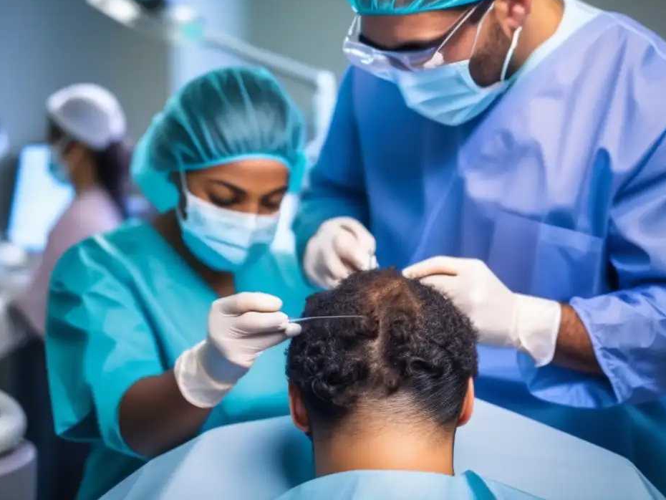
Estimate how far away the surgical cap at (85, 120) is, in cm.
200.4
